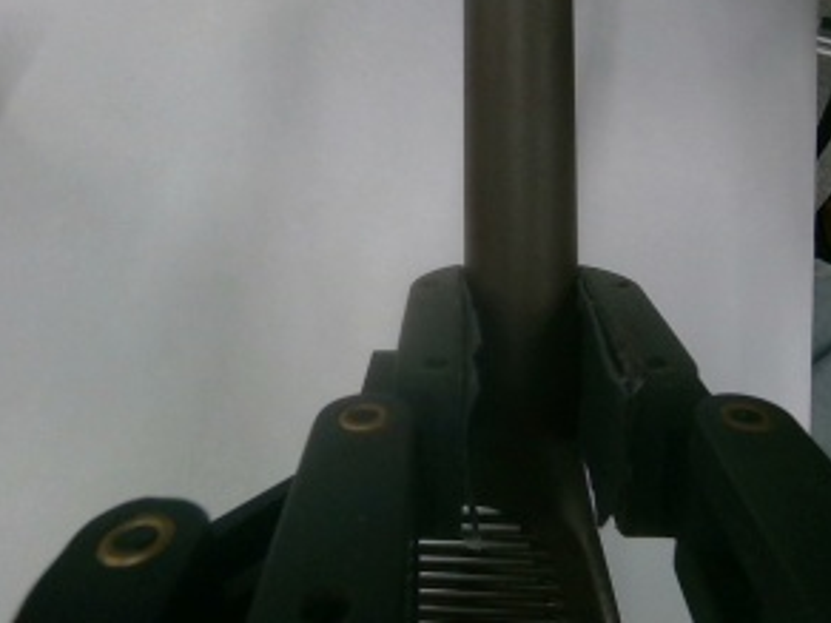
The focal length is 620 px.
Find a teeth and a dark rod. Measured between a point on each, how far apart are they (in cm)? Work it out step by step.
Teeth: pixel (488, 581), depth ≈ 8.2 cm
Dark rod: pixel (522, 203), depth ≈ 8.0 cm
Difference across the image ≈ 5.0 cm
Depth difference = 8.2 - 8.0 = 0.2 cm
Straight-line distance = √(difference across the image² + depth difference²) = √(5.0² + 0.2²) = 5.0 cm
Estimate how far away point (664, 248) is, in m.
0.22
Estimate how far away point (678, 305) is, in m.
0.21
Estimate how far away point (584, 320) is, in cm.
8.6
